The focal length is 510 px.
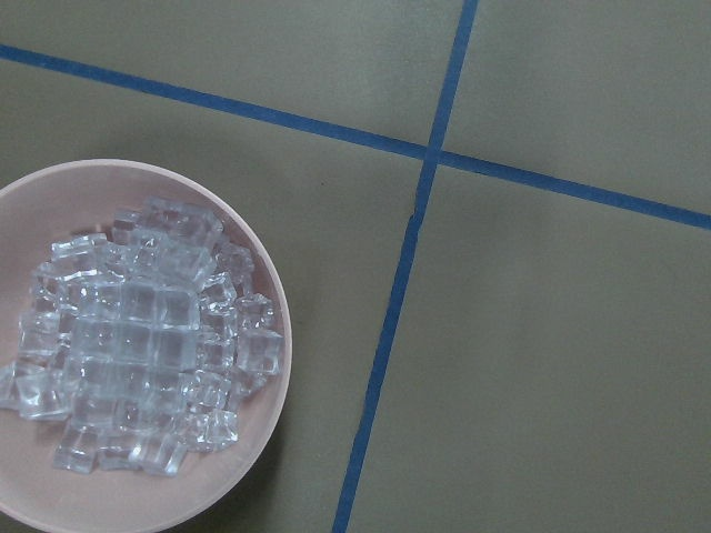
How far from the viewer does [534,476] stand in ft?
1.199

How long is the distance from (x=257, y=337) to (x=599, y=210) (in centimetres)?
25.6

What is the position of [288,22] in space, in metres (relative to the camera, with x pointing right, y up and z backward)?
(-0.050, 0.176, -0.374)

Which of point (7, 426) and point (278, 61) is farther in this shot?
point (278, 61)

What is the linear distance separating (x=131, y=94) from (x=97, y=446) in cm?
24.3

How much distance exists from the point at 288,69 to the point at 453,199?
0.153m

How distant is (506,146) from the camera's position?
37.1 centimetres

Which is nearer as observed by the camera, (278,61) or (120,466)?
(120,466)

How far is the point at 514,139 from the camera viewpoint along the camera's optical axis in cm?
37.1

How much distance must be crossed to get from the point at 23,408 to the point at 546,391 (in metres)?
0.342

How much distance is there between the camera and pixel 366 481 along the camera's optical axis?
366 mm

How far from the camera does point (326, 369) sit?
0.368 meters

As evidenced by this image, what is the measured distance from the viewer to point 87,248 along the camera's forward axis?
32.1cm

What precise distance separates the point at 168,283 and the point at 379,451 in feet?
0.612

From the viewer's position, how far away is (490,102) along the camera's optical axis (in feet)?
1.218

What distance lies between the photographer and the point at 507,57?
372mm

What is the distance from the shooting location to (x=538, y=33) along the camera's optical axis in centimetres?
37.2

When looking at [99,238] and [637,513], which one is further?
[637,513]

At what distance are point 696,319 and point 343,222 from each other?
26.2 centimetres

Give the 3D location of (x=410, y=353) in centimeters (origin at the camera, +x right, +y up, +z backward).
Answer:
(3.8, -6.4, -36.8)

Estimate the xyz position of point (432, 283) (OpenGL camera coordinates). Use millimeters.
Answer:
(54, -14, -369)
